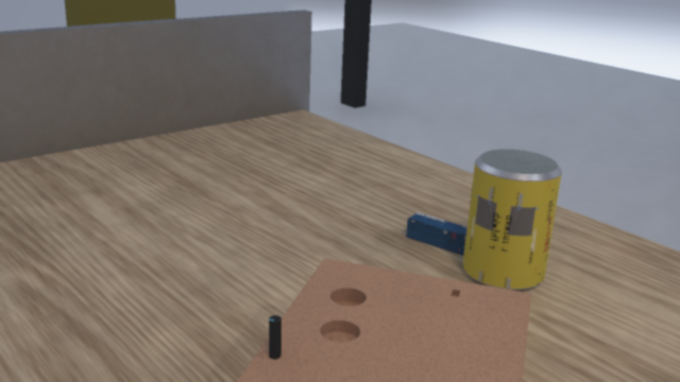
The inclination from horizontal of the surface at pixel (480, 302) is 0 degrees.
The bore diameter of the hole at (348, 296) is 2.5 cm.
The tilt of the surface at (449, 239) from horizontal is 90 degrees.
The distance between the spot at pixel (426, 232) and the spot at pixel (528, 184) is 14.6 cm.
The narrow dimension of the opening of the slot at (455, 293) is 0.6 cm.
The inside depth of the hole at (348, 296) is 1.1 cm.
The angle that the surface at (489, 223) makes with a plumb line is 0 degrees.
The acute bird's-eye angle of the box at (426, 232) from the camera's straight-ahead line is 55 degrees.
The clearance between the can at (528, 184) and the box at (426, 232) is 0.5 cm.
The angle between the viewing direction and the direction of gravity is 68 degrees.
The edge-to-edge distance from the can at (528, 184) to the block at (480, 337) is 9.8 cm.
